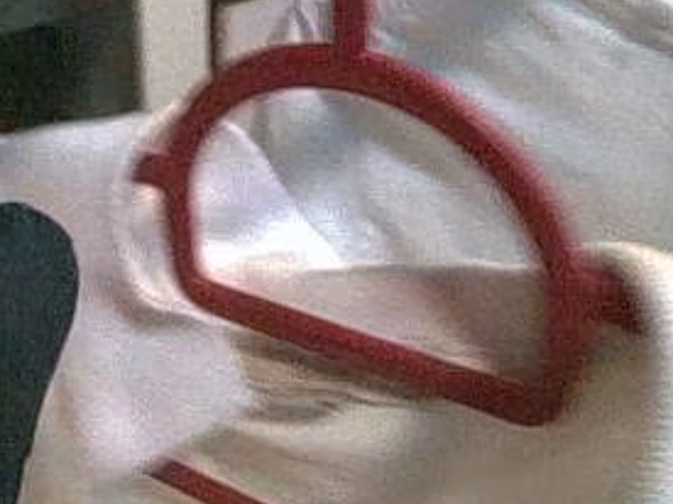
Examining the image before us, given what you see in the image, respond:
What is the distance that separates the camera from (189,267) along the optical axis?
0.630 ft

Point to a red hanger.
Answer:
[409,211]

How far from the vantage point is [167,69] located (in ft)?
2.698

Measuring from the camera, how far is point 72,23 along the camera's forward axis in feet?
2.586

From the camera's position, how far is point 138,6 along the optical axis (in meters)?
0.785

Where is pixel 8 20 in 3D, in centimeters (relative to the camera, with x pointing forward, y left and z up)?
(76.6, 26.0, 18.3)

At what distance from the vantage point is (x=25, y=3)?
2.522 ft

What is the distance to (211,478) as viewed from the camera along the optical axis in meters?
0.199

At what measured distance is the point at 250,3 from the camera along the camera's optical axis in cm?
84.7

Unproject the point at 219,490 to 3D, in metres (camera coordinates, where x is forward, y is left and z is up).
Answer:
(0.195, 0.023, -0.046)

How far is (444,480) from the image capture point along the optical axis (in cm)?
17.8
